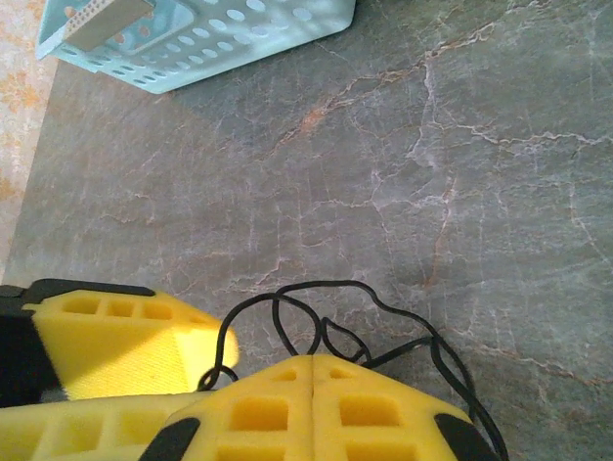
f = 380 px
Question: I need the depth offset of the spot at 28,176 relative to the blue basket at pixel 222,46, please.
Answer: ~0.37 metres

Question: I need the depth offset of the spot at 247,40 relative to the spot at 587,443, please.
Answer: ~0.10 metres

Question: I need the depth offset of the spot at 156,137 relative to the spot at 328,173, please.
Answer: ~0.13 metres

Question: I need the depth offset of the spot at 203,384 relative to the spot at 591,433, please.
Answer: ~0.03 metres

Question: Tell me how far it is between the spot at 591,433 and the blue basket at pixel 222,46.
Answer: ~0.23 metres

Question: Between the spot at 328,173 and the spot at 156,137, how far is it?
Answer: ~0.19 metres

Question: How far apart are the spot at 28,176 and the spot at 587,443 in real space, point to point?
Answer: ~0.70 metres

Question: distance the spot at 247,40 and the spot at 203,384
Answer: ~0.17 metres

